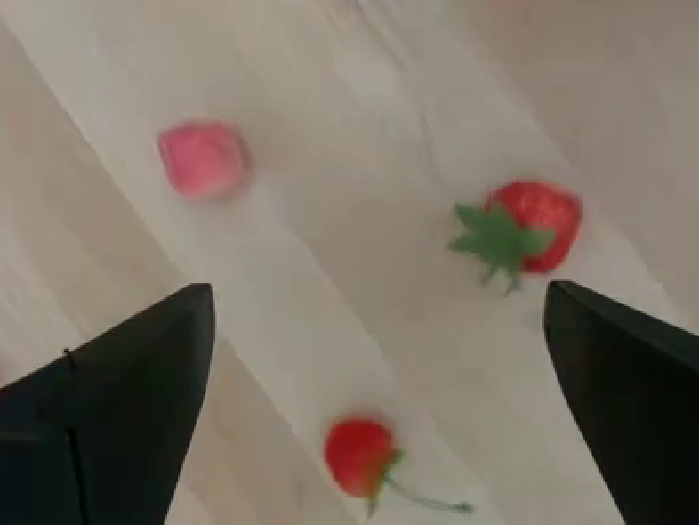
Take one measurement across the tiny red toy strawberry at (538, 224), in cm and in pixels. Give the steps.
Actual size ≈ 4.0 cm
Edge pixels: (470, 253), (580, 207)
Apparent size = √((580 − 470)² + (253 − 207)²) = 119 px
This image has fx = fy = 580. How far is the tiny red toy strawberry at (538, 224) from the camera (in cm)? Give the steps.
Depth = focal length × actual size ÷ apparent size = 580 × 4.0 ÷ 119 = 19.5 cm
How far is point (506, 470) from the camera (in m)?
0.211
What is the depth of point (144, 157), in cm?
22.2
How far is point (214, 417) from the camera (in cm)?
22.2
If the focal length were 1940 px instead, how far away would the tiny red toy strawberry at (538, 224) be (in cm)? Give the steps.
Depth = focal length × actual size ÷ apparent size = 1940 × 4.0 ÷ 119 = 65.2 cm
